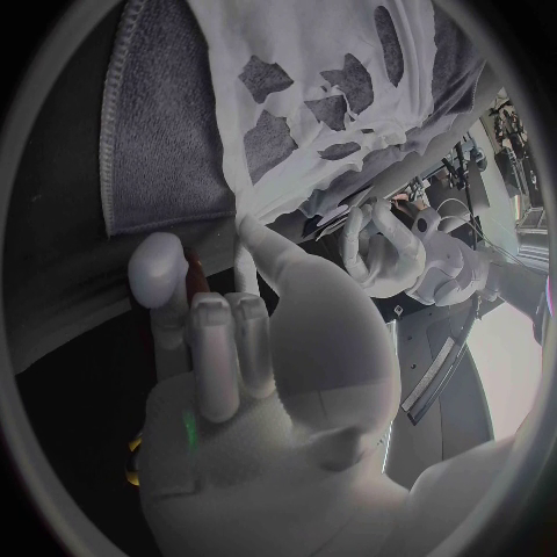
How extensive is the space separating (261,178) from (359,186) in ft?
0.72

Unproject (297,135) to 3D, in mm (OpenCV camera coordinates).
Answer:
(15, -71, 80)

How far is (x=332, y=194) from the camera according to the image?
0.21 meters

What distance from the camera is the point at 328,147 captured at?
0.10 metres

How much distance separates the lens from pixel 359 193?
0.908 ft

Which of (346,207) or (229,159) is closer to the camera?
(229,159)

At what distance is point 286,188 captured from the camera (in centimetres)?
13.6

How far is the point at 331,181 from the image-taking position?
0.17 meters

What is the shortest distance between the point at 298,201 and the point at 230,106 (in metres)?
0.13

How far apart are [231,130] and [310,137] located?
0.178 feet

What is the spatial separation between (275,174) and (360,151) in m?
0.10

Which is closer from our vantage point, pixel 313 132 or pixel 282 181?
pixel 313 132

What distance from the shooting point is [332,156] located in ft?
0.38

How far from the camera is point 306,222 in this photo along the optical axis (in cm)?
30.7

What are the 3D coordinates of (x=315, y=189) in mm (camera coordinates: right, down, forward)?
(48, -83, 167)

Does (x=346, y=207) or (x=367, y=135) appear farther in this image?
(x=346, y=207)

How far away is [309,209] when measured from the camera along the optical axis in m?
0.21
